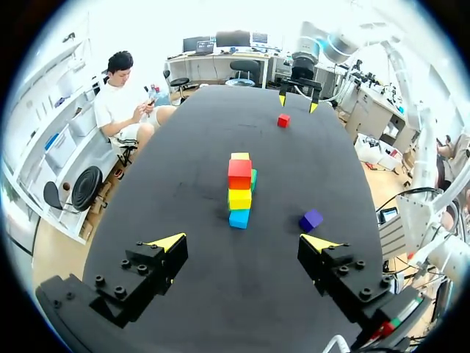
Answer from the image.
the red cube near 239,167 broader than 2 cm
[a] No [b] Yes
[b]
What's the actual width across the yellow cube near 239,198?
[a] 3.2 cm [b] 5.2 cm
[a]
Which is farther out, the red cube near 239,167 or the purple cube near 311,220?
[a] the purple cube [b] the red cube
[a]
What is the depth value of the yellow cube near 239,198?
[a] 21.3 cm [b] 10.8 cm
[a]
